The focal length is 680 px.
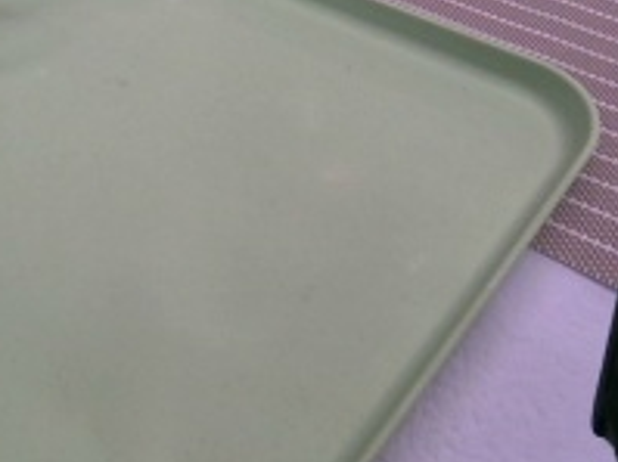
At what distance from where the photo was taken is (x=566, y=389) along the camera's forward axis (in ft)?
0.672

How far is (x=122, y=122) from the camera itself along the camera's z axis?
261 mm

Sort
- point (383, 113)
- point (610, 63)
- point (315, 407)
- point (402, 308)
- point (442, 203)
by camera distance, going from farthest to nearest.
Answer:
point (610, 63) → point (383, 113) → point (442, 203) → point (402, 308) → point (315, 407)

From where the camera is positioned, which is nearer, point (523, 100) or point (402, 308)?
point (402, 308)

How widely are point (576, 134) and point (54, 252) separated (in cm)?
18.6

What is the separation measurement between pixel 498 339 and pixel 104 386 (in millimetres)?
120

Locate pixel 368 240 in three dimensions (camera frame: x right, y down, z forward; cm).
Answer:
(1.9, 0.3, 23.0)

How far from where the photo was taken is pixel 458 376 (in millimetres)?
205

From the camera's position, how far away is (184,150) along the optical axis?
25.3cm

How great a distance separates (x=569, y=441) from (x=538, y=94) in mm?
130

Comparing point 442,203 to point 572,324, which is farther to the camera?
point 442,203

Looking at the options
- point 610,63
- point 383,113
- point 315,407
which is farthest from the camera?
point 610,63

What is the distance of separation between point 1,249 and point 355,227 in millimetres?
123

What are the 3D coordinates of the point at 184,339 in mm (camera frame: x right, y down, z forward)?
(-39, 34, 205)

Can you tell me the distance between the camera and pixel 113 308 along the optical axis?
0.211 metres

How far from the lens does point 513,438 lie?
195mm

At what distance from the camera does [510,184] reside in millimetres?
245

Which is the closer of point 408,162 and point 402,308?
point 402,308

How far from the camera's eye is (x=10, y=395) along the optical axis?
0.191 meters

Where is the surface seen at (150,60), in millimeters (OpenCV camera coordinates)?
(-67, -73, 283)

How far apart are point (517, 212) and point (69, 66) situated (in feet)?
0.616

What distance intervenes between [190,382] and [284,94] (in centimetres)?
12.6

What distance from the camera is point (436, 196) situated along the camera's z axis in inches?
9.50
